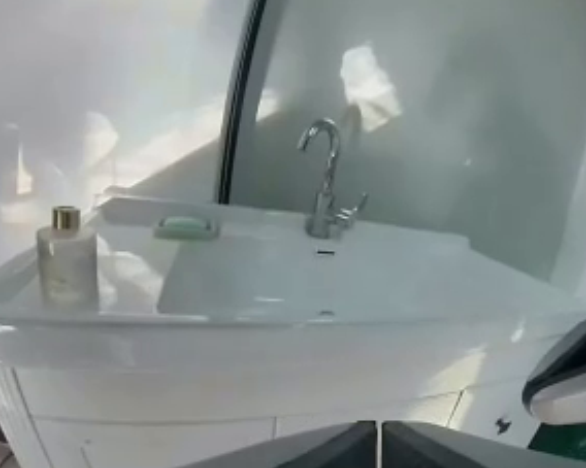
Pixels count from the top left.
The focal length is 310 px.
[INFO] proximity winner the surface at (x=492, y=312) vs the surface at (x=203, y=5): The surface at (x=492, y=312)
[INFO] proximity winner the surface at (x=91, y=248) vs the surface at (x=382, y=17): The surface at (x=91, y=248)
[INFO] proximity winner the surface at (x=269, y=215) vs the surface at (x=368, y=165): The surface at (x=269, y=215)
[INFO] the surface at (x=393, y=240) z-depth: 81.8 cm
[INFO] est. distance the surface at (x=203, y=5) to the surface at (x=91, y=248): 59.7 cm
[INFO] spatial distance the surface at (x=393, y=240) to the surface at (x=368, y=165): 25.8 cm
[INFO] point-to-point distance the surface at (x=492, y=312)–the surface at (x=382, y=17): 90.1 cm
